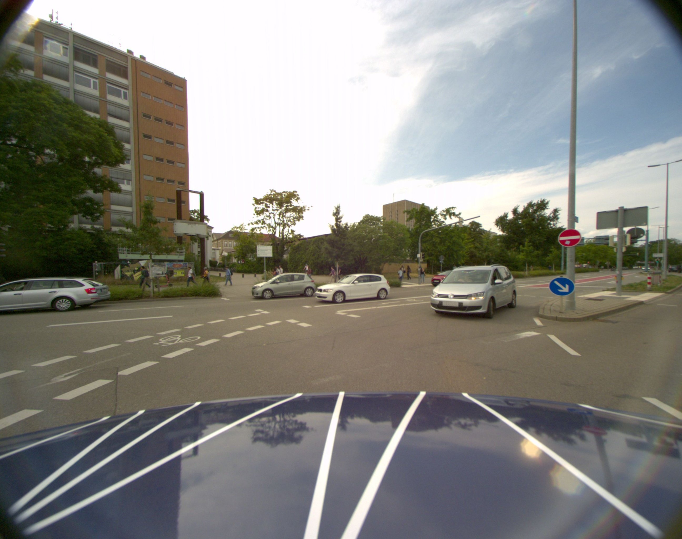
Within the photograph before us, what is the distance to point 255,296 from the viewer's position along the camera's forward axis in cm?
1370

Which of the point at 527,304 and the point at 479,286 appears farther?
the point at 527,304

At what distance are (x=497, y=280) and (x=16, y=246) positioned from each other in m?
31.0

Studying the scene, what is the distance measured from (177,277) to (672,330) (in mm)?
29523

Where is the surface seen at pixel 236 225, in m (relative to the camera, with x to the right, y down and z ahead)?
(-22.65, -10.01, 51.32)

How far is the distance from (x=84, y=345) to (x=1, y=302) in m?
8.26

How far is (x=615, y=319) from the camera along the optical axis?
24.1 feet

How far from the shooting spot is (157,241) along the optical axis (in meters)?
13.5

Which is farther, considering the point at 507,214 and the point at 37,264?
the point at 507,214

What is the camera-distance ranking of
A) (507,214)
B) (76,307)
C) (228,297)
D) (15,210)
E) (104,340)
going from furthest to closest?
(507,214) → (15,210) → (228,297) → (76,307) → (104,340)

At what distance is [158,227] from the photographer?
1434 cm

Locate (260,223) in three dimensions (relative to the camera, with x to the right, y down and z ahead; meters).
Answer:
(-15.27, -8.94, 44.40)

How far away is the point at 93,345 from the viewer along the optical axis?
5.72m

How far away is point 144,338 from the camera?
247 inches

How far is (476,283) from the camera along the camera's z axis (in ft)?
30.6

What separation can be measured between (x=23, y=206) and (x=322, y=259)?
28.1 metres

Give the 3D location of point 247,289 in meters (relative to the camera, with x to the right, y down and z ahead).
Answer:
(-7.47, 1.39, 18.97)

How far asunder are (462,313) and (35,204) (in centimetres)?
3015

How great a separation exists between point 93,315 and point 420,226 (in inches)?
1596

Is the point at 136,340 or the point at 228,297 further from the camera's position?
the point at 228,297

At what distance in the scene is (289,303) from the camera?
41.4 feet

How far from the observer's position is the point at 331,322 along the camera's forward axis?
7.74 meters

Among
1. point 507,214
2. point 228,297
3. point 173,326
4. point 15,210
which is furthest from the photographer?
point 507,214
